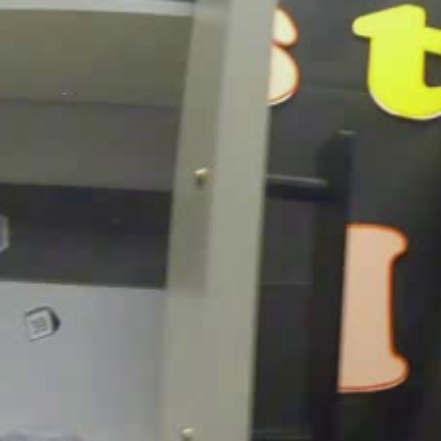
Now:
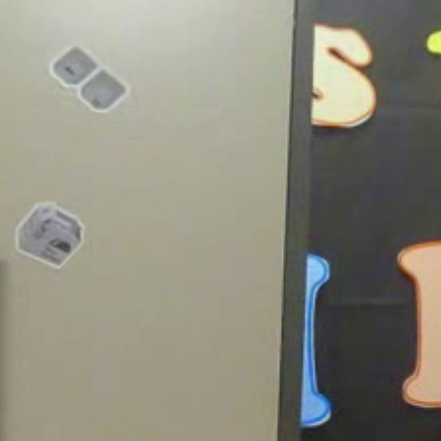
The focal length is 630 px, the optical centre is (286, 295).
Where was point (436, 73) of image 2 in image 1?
[360, 56]
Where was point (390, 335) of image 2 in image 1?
[297, 319]
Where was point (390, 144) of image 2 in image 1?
[310, 125]
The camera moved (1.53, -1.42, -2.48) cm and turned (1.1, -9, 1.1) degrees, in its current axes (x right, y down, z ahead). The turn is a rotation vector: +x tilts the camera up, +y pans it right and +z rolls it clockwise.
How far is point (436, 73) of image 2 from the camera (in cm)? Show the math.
Match in image 1: (360, 56)
Lens distortion: too large to triangulate
Estimated depth: about 109.8 cm
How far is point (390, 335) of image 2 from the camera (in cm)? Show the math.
Match in image 1: (297, 319)
Lens distortion: too large to triangulate
Estimated depth: about 105.6 cm
